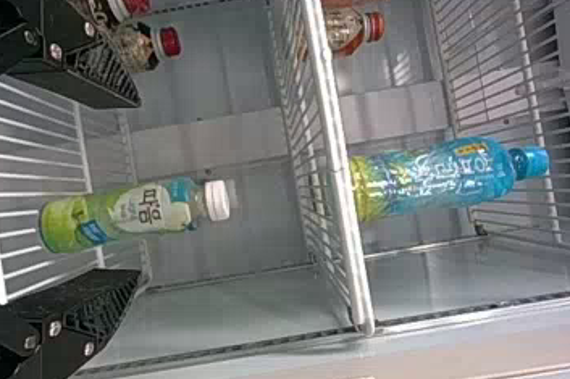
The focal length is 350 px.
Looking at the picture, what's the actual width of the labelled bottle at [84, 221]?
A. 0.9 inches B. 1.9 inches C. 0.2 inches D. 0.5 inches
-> B
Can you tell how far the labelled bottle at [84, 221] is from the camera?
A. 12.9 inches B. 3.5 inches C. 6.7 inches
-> A
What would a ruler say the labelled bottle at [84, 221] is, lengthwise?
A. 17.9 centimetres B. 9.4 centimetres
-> A
